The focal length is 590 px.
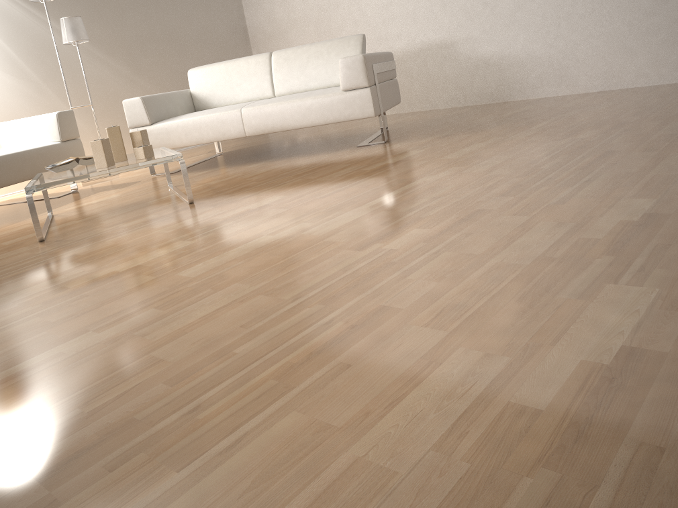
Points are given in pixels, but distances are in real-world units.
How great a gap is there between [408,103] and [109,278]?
4074mm

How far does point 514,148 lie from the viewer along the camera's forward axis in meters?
2.70

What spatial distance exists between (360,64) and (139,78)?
9.99 ft

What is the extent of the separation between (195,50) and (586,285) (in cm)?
565

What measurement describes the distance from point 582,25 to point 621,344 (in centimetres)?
393

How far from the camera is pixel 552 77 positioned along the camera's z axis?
14.6 ft

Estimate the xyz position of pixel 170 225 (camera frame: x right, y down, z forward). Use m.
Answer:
(-0.71, -0.12, 2.48)

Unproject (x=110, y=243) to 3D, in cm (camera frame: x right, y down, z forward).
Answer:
(-91, -4, 236)

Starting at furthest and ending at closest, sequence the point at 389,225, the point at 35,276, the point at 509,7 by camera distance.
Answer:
the point at 509,7 > the point at 35,276 > the point at 389,225

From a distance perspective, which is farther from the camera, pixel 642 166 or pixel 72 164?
pixel 72 164

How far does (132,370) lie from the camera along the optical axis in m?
1.21

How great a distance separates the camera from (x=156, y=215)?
2.76 m

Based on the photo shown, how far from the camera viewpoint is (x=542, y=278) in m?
1.25

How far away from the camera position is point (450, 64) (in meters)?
4.97

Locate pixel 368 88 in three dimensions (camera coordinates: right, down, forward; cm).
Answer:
(18, -100, 347)

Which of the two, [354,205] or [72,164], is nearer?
[354,205]

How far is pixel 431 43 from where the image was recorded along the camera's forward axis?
501 centimetres

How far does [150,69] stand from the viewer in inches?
222

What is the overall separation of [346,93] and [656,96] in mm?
1881

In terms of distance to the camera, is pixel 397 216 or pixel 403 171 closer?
pixel 397 216

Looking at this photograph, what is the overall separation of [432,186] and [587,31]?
2763 mm

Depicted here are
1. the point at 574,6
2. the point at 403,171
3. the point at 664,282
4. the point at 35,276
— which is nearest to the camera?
the point at 664,282

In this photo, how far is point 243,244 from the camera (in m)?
1.96
